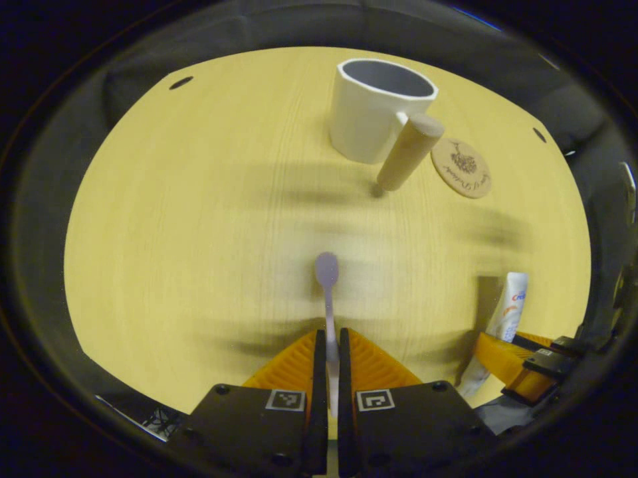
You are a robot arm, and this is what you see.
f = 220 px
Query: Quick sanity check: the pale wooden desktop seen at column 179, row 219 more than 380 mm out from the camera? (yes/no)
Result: No
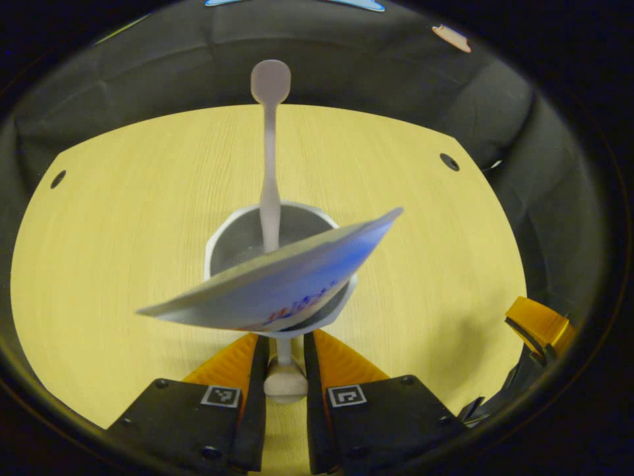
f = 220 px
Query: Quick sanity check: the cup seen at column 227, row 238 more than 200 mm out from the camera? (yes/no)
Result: No
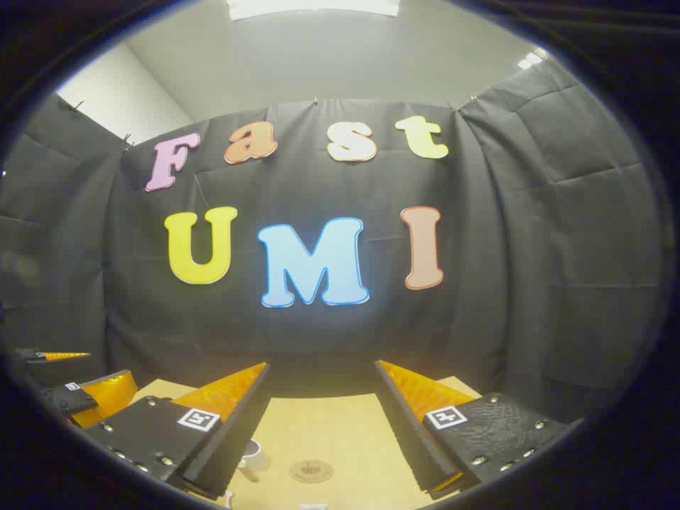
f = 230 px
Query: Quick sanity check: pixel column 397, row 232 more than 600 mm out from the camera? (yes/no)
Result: Yes
